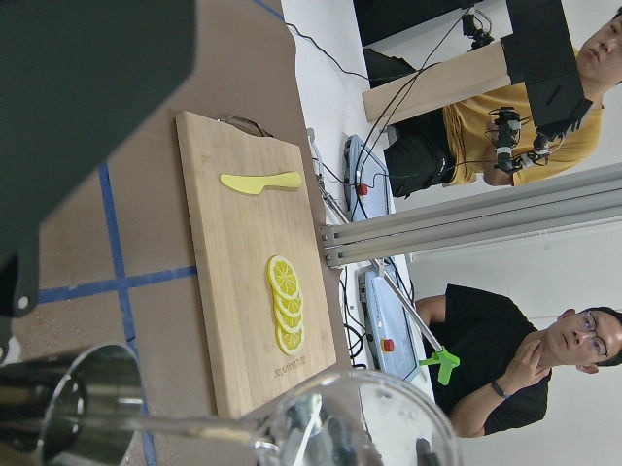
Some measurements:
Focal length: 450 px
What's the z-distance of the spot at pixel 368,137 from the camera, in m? Around 1.190 metres.
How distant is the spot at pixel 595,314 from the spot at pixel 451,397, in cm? Best guess: 53.7 centimetres.
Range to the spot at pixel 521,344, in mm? Somewhere near 1505 millimetres.
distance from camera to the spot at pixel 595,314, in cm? Close to 139.6 centimetres.
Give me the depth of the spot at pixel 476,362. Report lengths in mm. The spot at pixel 476,362 sits about 1530 millimetres away.
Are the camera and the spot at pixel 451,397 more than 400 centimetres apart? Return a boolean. False
